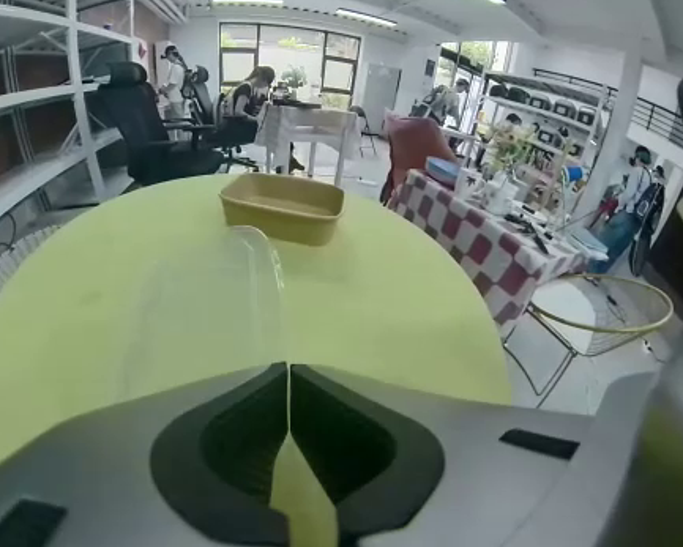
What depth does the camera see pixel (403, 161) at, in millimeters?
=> 1303 millimeters or so.
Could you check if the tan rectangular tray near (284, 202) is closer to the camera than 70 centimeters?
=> Yep.
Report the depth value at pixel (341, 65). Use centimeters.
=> Approximately 461.4 centimeters.
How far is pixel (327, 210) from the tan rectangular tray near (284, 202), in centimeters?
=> 7.2 centimeters or so.
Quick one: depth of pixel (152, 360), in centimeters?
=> Looks like 15.0 centimeters.
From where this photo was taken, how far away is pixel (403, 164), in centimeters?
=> Around 132.5 centimeters.
